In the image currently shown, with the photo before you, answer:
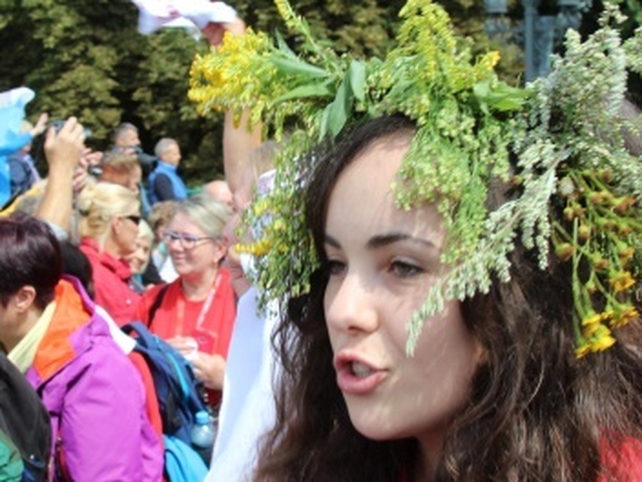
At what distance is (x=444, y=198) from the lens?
1.60 metres

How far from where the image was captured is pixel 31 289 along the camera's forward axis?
3.99 m

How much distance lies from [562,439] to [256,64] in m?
0.66

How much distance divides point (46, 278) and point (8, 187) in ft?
11.9

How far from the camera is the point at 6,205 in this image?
7.28 meters

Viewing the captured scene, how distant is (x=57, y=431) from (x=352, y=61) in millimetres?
2352

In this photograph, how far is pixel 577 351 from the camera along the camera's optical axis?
1631 mm

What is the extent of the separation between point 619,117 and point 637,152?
0.26m

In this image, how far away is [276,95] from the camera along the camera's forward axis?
1839 millimetres

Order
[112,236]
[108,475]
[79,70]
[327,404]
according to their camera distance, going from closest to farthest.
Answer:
[327,404] → [108,475] → [112,236] → [79,70]

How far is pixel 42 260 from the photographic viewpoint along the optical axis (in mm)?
3984

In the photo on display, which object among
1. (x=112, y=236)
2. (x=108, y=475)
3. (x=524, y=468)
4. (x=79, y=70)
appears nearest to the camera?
(x=524, y=468)

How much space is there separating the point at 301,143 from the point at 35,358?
233 cm

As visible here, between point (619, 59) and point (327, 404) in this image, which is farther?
point (327, 404)

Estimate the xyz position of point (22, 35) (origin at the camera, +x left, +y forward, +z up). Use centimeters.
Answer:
(631, 2750, 435)

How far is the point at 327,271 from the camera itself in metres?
1.87

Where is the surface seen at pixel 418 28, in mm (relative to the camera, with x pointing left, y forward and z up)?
(-127, 1717, 278)

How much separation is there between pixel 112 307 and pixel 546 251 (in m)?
4.68

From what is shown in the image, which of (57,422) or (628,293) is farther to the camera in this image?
(57,422)

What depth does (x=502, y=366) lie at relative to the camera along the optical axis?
1.65 m

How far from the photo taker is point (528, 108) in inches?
66.6

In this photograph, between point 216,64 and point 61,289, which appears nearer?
point 216,64

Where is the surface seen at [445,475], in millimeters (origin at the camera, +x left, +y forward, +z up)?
(-160, 1689, -300)
